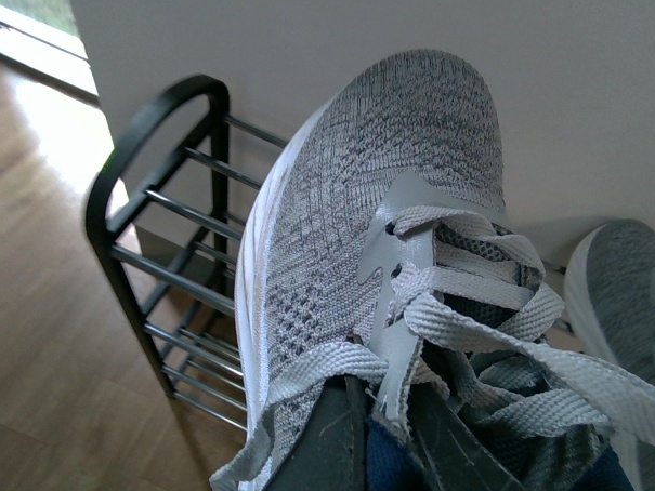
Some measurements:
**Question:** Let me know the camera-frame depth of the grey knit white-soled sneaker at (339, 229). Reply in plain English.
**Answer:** The z-distance from the camera to the grey knit white-soled sneaker at (339, 229) is 5 in.

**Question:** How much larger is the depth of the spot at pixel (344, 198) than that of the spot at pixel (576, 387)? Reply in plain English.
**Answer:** The difference in camera distance, the spot at pixel (344, 198) minus the spot at pixel (576, 387), is 2 in.

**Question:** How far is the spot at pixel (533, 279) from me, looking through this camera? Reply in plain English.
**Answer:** The picture puts the spot at pixel (533, 279) at a depth of 4 in.

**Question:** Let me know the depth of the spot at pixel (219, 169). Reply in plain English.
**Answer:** The spot at pixel (219, 169) sits 15 in from the camera.

